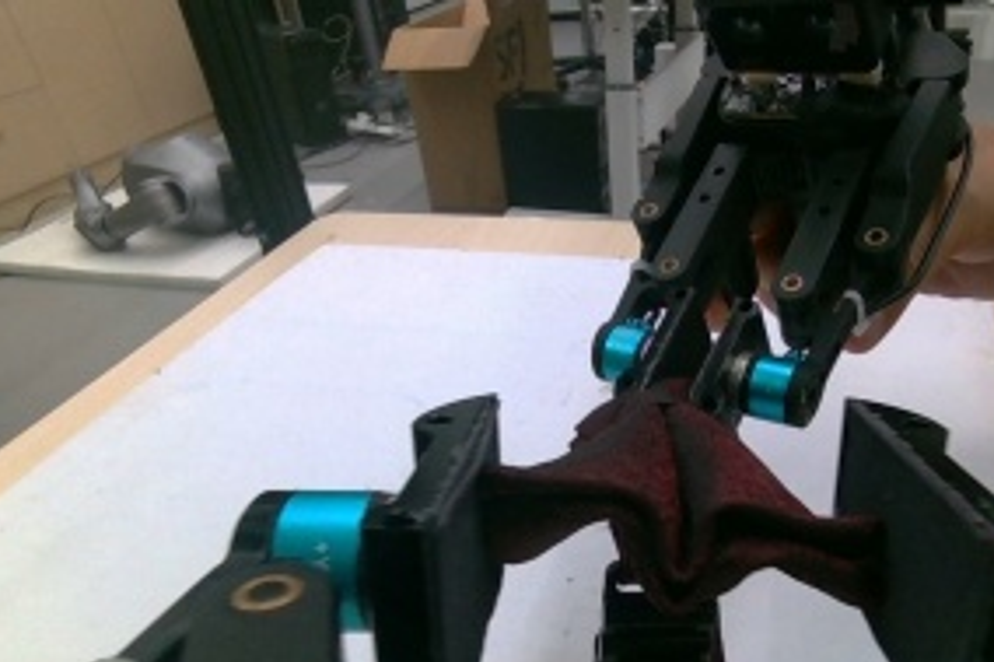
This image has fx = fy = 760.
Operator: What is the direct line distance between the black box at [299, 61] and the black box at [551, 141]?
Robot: 60.5 in.
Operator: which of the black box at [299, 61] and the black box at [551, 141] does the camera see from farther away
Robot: The black box at [299, 61].
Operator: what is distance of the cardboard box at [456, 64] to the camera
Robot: 79.4 in.
